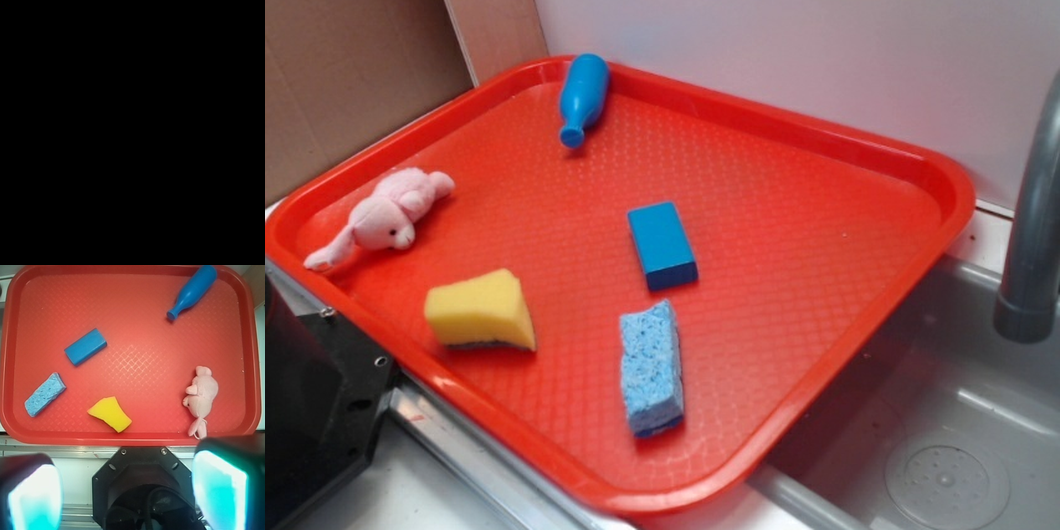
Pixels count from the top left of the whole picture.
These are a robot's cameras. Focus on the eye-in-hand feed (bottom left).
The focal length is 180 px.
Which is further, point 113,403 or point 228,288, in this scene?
point 228,288

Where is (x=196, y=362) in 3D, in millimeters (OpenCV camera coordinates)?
(102, -56, 292)

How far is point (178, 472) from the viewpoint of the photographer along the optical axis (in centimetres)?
26.5

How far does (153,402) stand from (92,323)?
162 mm

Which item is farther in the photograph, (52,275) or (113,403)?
(52,275)

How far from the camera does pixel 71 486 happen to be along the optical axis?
0.274 metres

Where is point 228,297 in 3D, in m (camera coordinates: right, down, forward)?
(0.164, -0.171, 0.301)

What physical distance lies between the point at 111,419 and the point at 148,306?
0.634 feet

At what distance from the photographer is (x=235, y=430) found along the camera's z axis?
28.3cm

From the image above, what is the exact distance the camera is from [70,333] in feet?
0.953

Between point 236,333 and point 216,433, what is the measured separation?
0.169m

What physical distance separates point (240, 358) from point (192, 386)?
104mm

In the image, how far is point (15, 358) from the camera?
28.6 centimetres

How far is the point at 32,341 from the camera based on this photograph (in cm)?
28.9

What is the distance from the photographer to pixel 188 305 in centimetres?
27.9

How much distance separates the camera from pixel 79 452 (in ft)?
0.906

